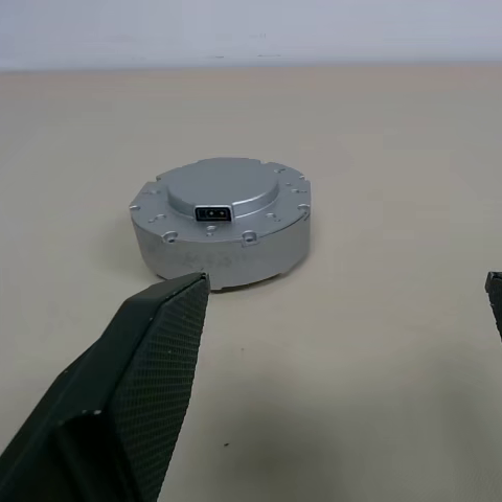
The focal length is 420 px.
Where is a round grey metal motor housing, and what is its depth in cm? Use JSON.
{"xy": [228, 219], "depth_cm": 19.1}
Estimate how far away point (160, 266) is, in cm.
19.6
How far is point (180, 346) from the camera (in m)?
0.081
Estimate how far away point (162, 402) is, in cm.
7.1
